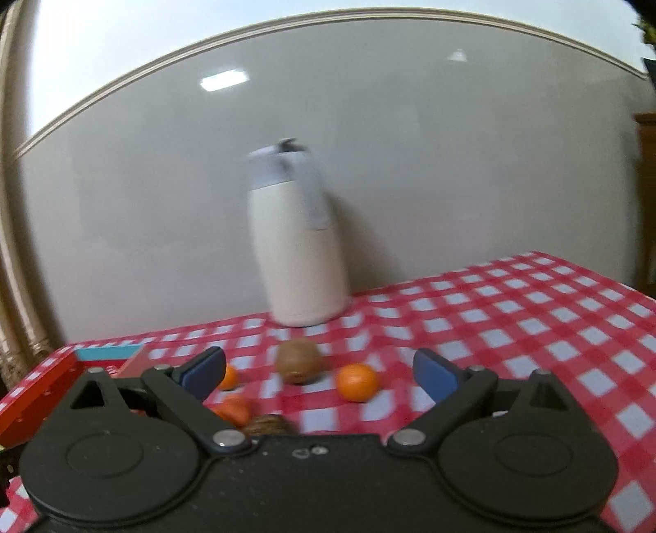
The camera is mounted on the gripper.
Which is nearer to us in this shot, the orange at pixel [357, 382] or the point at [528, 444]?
The point at [528, 444]

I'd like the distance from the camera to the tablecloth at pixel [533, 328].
28.6 centimeters

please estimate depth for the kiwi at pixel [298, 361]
29.5 centimeters

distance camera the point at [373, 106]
47.4 centimeters

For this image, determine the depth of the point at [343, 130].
48.6 centimeters

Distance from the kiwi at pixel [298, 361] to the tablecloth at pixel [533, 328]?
26.8 centimeters

